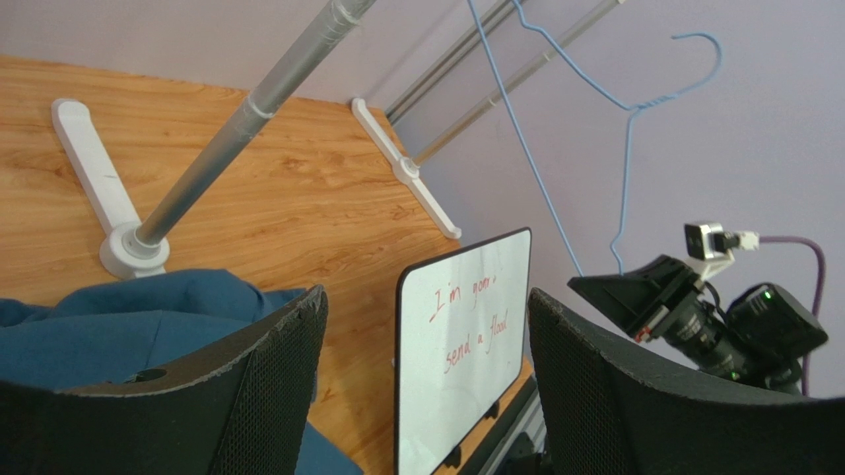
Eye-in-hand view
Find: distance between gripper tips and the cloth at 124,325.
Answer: 11.7in.
